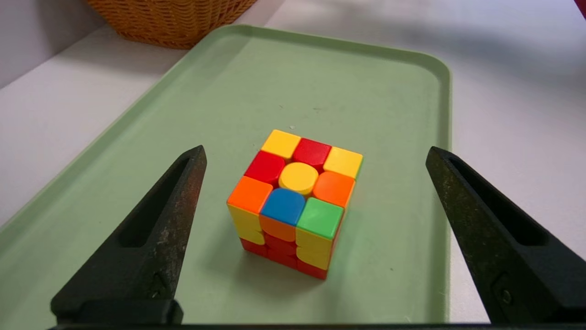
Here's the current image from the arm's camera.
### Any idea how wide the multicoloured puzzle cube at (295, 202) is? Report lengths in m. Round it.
0.06 m

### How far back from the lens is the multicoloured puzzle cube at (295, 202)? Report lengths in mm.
144 mm

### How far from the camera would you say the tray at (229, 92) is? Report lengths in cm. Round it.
29 cm

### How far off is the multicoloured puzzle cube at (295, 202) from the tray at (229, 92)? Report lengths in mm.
179 mm

